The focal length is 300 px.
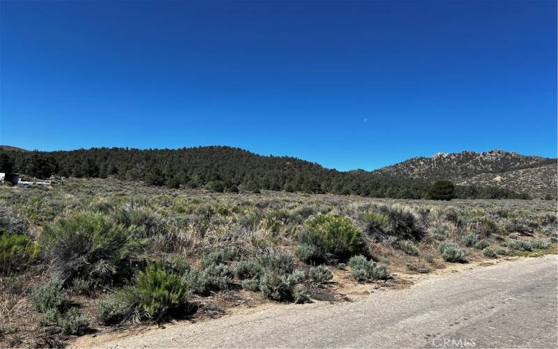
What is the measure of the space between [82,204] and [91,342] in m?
9.99

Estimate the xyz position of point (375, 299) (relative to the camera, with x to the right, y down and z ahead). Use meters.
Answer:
(1.57, 2.03, 4.92)

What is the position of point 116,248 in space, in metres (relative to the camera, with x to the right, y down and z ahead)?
(-2.79, 1.28, 5.20)

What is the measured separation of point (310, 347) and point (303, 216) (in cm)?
876

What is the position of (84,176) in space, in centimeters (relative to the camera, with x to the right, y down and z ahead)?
(-4949, 62, 7700)

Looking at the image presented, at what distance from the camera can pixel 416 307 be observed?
4.41 metres

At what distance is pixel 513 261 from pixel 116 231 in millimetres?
9753

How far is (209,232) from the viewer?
7.83m

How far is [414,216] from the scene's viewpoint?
34.9ft

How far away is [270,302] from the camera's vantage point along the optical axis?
185 inches

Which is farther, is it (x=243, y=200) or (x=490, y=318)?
(x=243, y=200)

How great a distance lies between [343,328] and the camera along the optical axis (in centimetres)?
366

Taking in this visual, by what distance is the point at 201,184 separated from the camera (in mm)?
65812

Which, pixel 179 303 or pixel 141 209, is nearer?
pixel 179 303

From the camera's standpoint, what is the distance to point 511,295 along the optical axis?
196 inches

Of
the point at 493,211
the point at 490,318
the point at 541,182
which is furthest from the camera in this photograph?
the point at 541,182

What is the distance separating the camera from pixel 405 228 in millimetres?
10211

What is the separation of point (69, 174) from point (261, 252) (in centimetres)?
8937

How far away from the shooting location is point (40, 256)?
16.8 feet

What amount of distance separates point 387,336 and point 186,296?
8.70 ft

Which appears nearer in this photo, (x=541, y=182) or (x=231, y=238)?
(x=231, y=238)

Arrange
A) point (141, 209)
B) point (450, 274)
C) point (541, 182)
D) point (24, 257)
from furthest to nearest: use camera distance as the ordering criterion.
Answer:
1. point (541, 182)
2. point (141, 209)
3. point (450, 274)
4. point (24, 257)

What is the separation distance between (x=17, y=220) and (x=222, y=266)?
4.78m
